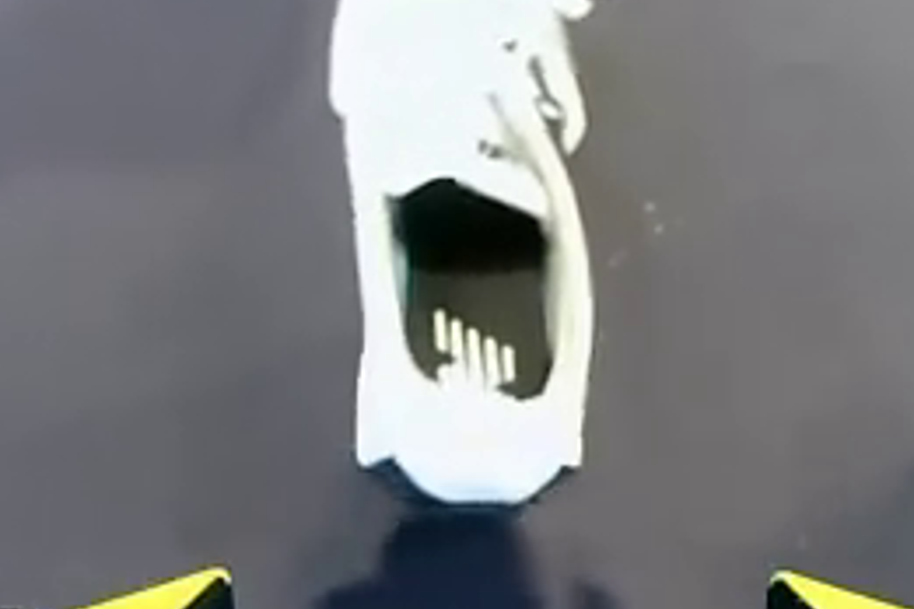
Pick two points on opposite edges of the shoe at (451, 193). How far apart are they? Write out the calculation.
Physical size ~ 7.4 cm
Edges: (351, 186), (575, 202)
Size in pixels = sqrt((575 - 351)**2 + (202 - 186)**2) = 225 px
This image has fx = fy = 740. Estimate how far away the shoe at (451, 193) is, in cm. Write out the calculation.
Distance from the camera = focal length * physical size / size in pixels = 740 * 7.4 / 225 = 24.3 cm
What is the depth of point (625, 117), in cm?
35.1
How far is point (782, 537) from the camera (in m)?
0.309
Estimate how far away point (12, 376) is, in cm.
29.5
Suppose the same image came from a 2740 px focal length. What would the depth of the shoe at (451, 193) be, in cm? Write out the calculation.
Distance from the camera = focal length * physical size / size in pixels = 2740 * 7.4 / 225 = 90.1 cm
